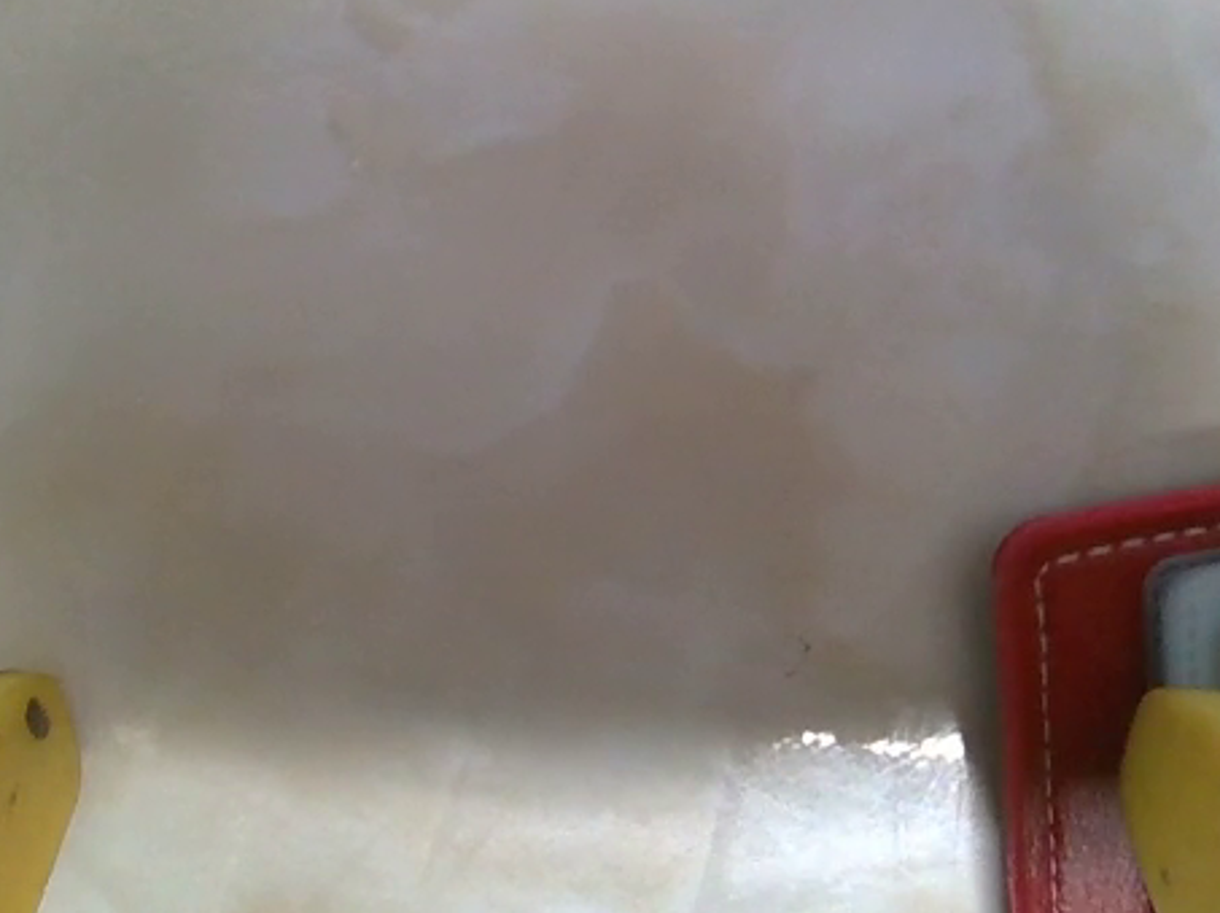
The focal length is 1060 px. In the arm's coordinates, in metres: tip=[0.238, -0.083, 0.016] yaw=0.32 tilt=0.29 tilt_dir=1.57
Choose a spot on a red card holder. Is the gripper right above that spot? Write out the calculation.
Red card holder: at (1073, 569)
Where the gripper would land: (593, 697)
Gap right in the picture ≈ 0.042 m
Gap up in the picture ≈ 0.015 m
Picture right, in the arm's axes = (cos(yaw), sin(yaw)) = (cos(0.32), sin(0.32)) = (0.949, 0.315)
Picture up, in the arm's axes = (-sin(yaw), cos(yaw)) = (-0.315, 0.949)
Move = gap right × picture right + gap up × picture up = 0.042 × (0.949, 0.315) + 0.015 × (-0.315, 0.949) = (0.035, 0.027) m
Target = tip + move = (0.238, -0.083) + (0.035, 0.027) = (0.273, -0.056) m
Length of the move = √(0.035² + 0.027²) = 0.044 m
Lined up (within 0.02 m)? 0.044 ≥ 0.02, so no
